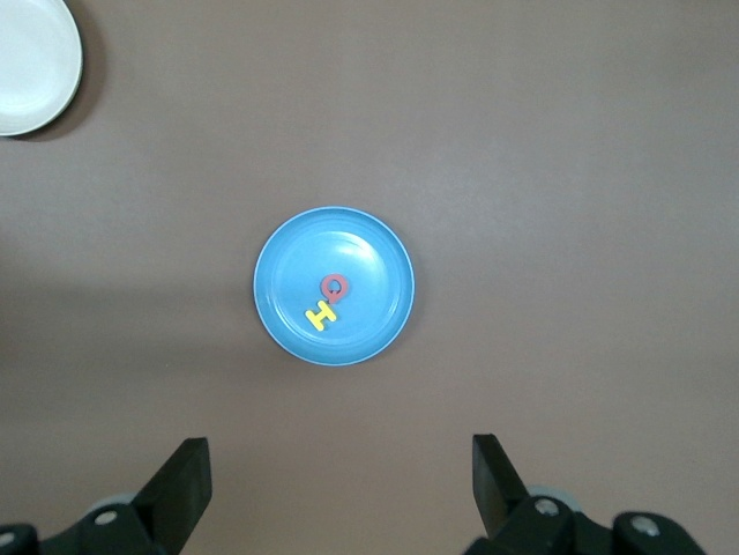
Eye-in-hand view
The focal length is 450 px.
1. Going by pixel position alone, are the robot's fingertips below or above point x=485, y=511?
above
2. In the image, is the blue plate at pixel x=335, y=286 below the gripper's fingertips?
no
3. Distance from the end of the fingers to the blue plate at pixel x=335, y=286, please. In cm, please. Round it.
41 cm
